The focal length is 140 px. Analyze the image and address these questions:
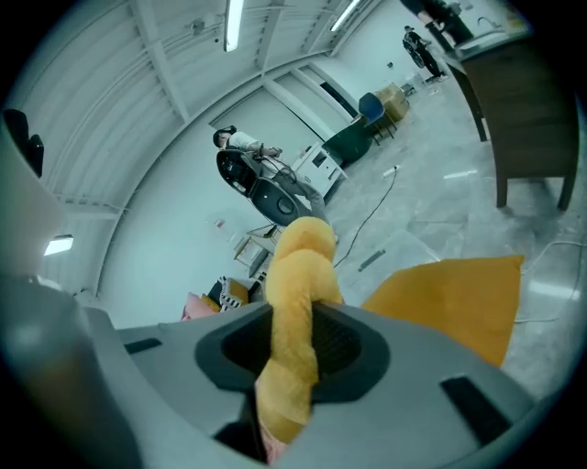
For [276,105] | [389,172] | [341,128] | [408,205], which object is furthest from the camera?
[341,128]

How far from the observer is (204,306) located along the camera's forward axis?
1.626 feet

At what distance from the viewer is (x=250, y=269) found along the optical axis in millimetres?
1704

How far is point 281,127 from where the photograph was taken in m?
2.27

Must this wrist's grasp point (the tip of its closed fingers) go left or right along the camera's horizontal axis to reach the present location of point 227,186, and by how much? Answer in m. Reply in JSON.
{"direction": "left", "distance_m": 1.017}

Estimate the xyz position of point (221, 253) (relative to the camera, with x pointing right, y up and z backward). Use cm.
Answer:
(-113.2, -34.8, -198.7)

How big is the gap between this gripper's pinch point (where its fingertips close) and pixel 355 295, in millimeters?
616

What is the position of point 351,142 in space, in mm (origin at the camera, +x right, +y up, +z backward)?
(996, 1533, -2031)

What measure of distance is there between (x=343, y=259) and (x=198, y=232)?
79.58 inches

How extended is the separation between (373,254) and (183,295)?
2.67 meters

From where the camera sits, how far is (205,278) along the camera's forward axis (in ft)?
6.29

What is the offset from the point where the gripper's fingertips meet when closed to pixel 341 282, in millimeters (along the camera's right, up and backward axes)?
(258, -220, -572)

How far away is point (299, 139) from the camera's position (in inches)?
94.76

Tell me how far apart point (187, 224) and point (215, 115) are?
192.7 cm

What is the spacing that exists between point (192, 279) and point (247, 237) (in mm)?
1190

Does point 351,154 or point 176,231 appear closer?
point 176,231

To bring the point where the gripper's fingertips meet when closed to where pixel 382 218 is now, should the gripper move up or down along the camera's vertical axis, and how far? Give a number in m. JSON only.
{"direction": "up", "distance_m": 0.159}

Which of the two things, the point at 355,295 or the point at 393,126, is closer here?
the point at 355,295

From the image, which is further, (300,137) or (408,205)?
(300,137)

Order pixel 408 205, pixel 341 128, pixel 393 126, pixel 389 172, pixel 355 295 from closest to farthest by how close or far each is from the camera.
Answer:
pixel 355 295, pixel 408 205, pixel 389 172, pixel 393 126, pixel 341 128

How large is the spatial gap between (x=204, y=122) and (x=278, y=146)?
4.511 feet

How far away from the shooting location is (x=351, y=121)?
8.536ft

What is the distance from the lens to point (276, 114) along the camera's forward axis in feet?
7.30

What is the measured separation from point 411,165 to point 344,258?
116.9 cm

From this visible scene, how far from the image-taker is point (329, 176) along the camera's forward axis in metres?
2.05

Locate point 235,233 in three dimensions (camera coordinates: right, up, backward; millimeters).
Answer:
(-851, -30, -1901)

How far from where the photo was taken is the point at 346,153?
2.24 m
